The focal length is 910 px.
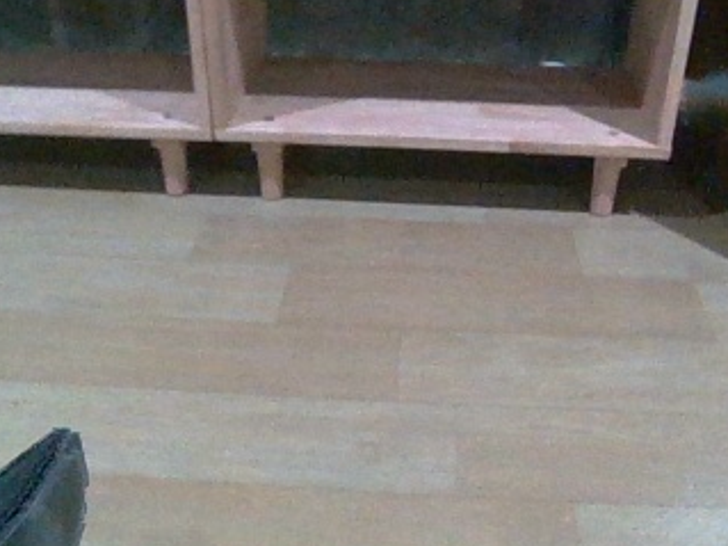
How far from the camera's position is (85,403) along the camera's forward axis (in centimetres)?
91.4

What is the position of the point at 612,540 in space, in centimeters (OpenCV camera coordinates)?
(20.8, 22.4, 76.0)

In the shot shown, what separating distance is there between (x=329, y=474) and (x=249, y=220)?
46.6 centimetres

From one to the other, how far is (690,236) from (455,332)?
1.239ft

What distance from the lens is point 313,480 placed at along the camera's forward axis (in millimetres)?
821

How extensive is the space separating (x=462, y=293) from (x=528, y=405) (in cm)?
19.9

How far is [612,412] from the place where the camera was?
2.946ft

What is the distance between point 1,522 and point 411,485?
757mm

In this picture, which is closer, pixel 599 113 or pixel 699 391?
pixel 699 391

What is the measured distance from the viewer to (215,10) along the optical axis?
1100mm

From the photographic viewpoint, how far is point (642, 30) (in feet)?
3.82

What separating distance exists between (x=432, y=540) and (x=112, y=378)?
0.38 m

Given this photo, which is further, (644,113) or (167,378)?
(644,113)

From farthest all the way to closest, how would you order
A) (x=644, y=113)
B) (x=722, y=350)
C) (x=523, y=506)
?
(x=644, y=113)
(x=722, y=350)
(x=523, y=506)

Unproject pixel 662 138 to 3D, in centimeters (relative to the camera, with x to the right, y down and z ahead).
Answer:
(37.2, -16.8, 112.2)

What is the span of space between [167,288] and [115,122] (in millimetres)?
275

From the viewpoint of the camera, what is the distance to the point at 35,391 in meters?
0.93

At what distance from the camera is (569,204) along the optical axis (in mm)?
1236

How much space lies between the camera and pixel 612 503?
0.80 m

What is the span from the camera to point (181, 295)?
107.0 centimetres

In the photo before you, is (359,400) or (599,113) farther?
(599,113)

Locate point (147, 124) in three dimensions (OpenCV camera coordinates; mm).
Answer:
(-287, -197, 1202)

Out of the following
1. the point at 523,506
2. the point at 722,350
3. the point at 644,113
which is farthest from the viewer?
the point at 644,113
